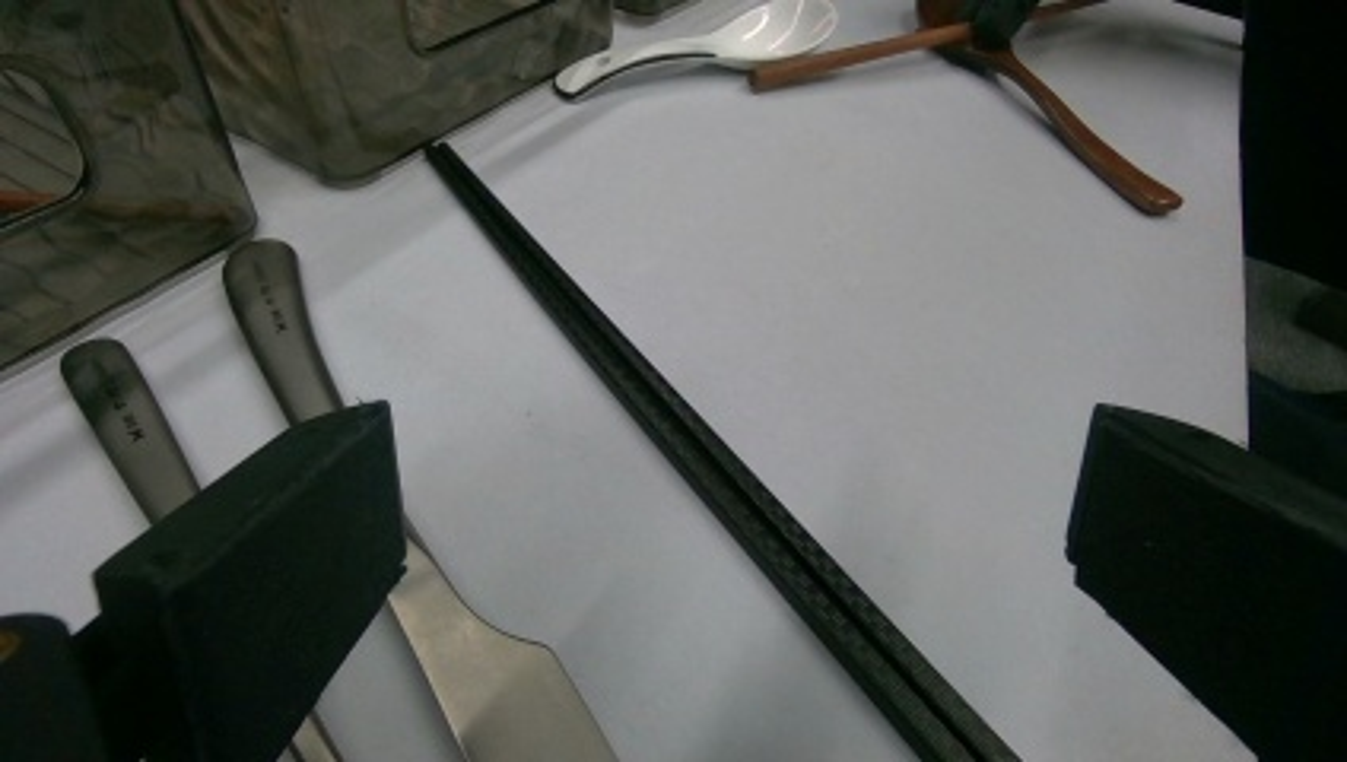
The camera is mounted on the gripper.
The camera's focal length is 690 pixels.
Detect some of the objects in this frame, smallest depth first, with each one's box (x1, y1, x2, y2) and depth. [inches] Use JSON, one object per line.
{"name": "silver metal knife", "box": [222, 241, 616, 762], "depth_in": 4.8}
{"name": "black chopstick", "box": [426, 143, 1017, 762], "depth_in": 5.3}
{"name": "silver metal knife", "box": [60, 340, 340, 762], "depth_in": 6.1}
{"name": "transparent gray plastic box", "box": [0, 0, 257, 375], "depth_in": 6.2}
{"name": "brown wooden spoon", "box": [0, 187, 238, 222], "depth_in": 6.8}
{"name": "transparent gray plastic box", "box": [181, 0, 613, 187], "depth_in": 7.7}
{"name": "brown wooden spoon", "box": [750, 0, 1102, 92], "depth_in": 11.5}

